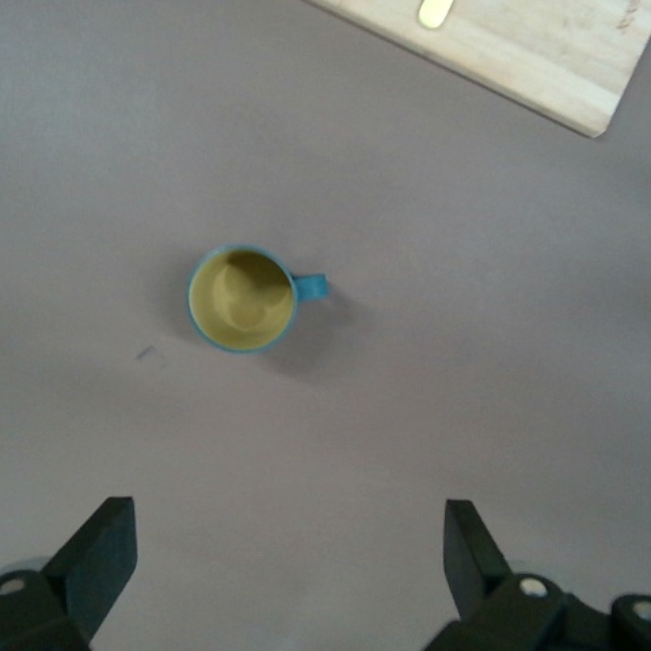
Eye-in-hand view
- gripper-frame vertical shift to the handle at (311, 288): 74 mm up.
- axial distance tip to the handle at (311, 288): 250 mm.
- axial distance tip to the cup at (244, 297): 325 mm.
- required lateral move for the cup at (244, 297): Left.
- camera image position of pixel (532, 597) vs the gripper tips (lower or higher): Lower.
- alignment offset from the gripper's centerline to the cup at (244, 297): 62 mm left, 65 mm up.
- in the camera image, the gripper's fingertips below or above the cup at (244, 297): Below.
